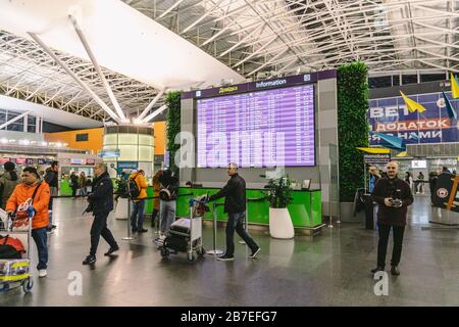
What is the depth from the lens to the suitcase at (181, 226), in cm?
514.5
